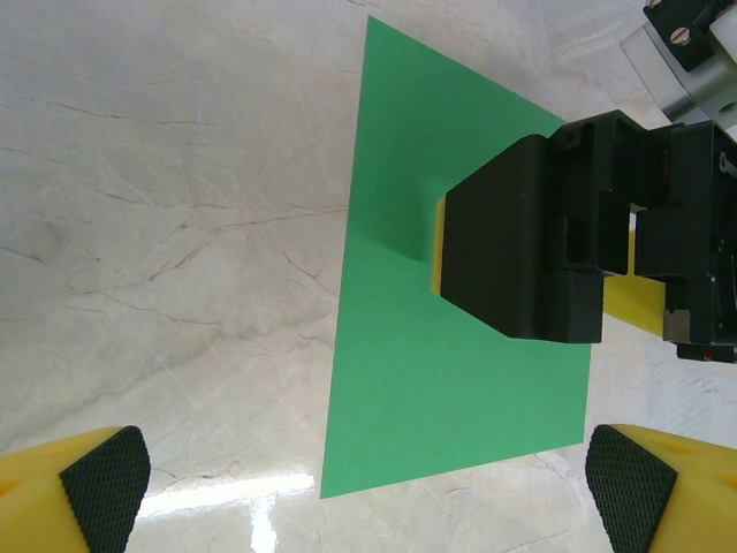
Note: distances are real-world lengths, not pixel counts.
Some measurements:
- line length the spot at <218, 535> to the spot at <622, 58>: 352 mm
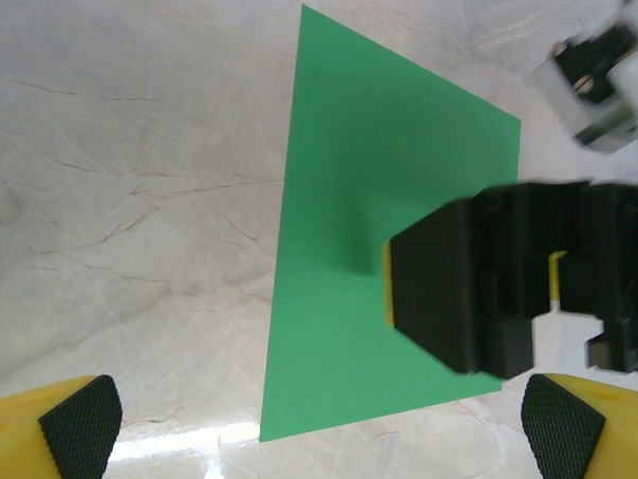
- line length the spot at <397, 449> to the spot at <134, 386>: 149 mm
